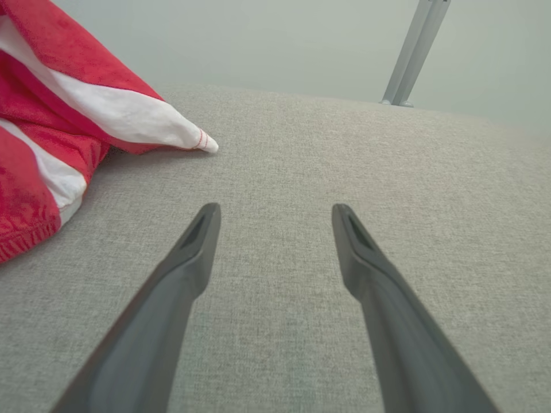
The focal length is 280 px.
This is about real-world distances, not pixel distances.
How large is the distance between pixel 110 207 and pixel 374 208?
180 millimetres

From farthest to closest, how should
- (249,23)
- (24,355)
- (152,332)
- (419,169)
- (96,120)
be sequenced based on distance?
(249,23) → (419,169) → (96,120) → (24,355) → (152,332)

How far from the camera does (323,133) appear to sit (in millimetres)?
268

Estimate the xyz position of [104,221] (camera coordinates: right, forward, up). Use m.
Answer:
(-0.106, 0.171, -0.010)

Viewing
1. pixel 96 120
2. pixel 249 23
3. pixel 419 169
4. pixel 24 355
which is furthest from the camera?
pixel 249 23

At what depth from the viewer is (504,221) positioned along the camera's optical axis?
0.689 feet

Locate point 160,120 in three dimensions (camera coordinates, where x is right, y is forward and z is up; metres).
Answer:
(-0.077, 0.186, 0.058)

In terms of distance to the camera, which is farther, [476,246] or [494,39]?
[494,39]

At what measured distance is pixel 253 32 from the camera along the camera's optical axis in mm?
553

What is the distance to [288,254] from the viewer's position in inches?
6.67

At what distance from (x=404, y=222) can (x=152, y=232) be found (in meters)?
0.167

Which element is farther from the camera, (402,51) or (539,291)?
(402,51)

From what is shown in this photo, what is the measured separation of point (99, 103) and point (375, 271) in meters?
0.176

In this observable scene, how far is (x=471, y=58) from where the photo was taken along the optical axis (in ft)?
1.932

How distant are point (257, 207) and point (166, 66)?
21.57 inches

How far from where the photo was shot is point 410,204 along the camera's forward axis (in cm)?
21.0

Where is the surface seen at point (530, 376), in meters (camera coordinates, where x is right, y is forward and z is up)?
(0.127, 0.138, -0.085)

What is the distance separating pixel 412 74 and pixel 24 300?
726mm

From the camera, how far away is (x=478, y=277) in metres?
0.174

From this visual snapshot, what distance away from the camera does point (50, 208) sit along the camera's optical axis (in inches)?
5.75

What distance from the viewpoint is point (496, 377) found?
0.447 feet

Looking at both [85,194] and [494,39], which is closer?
[85,194]

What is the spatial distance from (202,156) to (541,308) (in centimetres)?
24.6
